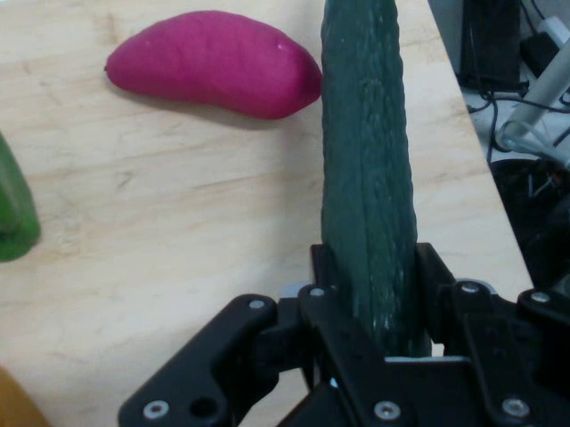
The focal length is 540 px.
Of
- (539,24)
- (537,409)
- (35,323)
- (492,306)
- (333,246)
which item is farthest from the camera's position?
(539,24)

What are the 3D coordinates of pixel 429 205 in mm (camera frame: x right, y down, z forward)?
(75, -4, 281)

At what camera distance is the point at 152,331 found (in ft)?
0.827

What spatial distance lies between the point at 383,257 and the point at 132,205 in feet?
0.498

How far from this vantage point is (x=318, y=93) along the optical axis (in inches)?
11.06

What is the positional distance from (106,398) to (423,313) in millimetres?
150

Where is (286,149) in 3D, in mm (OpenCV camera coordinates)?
(0, -34, 292)

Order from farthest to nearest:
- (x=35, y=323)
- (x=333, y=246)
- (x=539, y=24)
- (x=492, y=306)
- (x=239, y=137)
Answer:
(x=539, y=24) > (x=239, y=137) > (x=35, y=323) > (x=333, y=246) > (x=492, y=306)

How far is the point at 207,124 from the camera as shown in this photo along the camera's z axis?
29.6cm

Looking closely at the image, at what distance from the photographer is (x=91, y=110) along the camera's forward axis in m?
0.296

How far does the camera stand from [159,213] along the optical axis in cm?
27.4

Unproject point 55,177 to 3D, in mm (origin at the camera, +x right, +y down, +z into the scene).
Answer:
(-118, -18, 280)

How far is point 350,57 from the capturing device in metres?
0.204

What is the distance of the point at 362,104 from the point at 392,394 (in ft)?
0.395

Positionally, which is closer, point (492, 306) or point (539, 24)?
point (492, 306)

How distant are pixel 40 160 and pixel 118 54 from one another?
69mm

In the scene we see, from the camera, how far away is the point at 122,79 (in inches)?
11.35

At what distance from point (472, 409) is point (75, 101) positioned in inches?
10.47

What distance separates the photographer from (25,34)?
0.315 metres

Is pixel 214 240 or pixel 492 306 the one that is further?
pixel 214 240

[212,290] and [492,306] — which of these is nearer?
[492,306]

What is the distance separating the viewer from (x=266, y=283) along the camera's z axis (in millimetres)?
262

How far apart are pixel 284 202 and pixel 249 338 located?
0.498 ft
